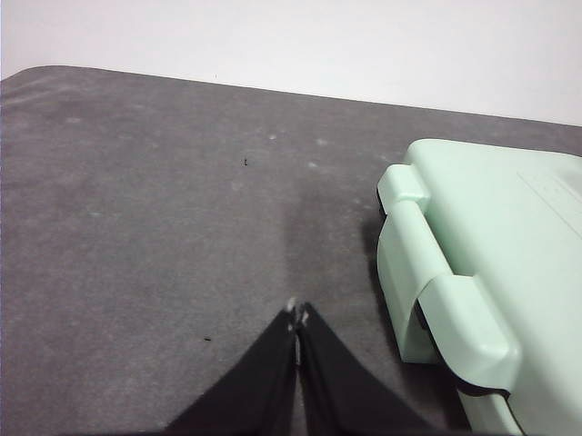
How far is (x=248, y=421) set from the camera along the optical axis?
0.068m

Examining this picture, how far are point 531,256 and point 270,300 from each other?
160 millimetres

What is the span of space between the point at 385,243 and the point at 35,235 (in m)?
0.256

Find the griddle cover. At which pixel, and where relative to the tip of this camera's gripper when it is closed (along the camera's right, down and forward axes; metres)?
[491, 246], offset (0.102, -0.015, 0.097)

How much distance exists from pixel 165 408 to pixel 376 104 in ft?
1.962

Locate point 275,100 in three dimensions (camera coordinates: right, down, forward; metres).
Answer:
(-0.034, -0.184, 0.643)

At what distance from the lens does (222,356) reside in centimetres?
24.2

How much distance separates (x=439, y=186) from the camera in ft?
0.909

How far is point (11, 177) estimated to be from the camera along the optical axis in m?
0.367

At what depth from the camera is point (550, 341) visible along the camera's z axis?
0.170 metres

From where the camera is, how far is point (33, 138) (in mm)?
434

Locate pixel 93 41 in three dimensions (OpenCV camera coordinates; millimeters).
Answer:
(-310, -269, 628)

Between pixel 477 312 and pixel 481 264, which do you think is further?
pixel 481 264

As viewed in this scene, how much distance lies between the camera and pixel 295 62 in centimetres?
66.0

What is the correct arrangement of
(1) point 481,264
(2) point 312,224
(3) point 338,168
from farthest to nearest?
(3) point 338,168 > (2) point 312,224 > (1) point 481,264

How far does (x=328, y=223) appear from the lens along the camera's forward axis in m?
0.373

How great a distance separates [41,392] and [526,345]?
23.1cm

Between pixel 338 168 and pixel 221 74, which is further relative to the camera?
pixel 221 74
